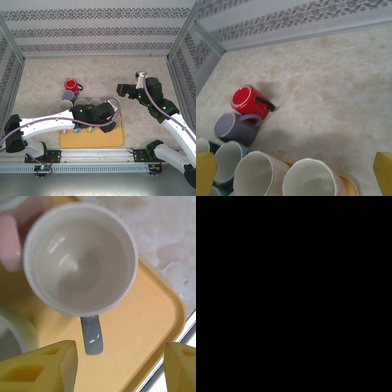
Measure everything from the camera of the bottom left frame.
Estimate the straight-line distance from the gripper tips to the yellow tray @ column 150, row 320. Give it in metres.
0.178
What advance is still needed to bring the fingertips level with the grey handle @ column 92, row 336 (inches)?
2.4
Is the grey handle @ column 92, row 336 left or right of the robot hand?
left
